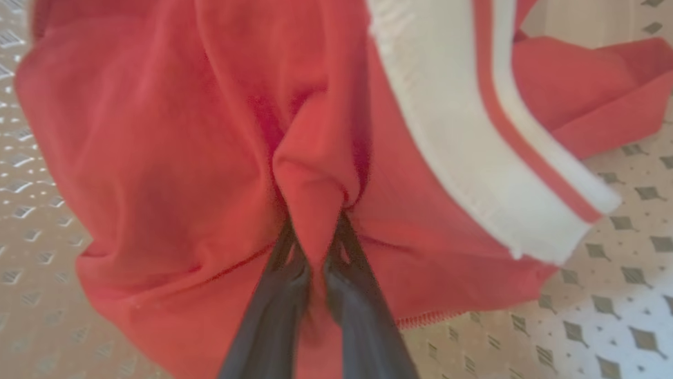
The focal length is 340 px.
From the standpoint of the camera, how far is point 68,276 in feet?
0.52

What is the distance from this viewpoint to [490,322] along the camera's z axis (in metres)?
0.14

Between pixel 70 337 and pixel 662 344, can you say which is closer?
pixel 662 344

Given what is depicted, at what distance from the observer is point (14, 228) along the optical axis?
136mm

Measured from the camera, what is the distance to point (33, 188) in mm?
142

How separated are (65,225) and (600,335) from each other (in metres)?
0.22

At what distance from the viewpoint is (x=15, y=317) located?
135mm

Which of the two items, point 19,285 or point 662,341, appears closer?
point 662,341

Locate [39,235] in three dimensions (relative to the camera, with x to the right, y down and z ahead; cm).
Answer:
(-13.5, 2.1, 14.7)

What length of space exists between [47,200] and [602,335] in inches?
8.86

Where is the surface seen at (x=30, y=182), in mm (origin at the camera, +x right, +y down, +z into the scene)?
(-133, -3, 140)

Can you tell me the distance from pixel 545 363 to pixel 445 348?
0.04 meters

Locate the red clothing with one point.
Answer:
(166,148)

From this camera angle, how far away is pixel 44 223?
0.489 feet

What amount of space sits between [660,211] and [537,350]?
6.2 cm

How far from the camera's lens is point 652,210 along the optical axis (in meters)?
0.11

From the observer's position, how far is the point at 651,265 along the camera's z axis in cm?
10.6

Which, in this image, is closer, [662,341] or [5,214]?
[662,341]
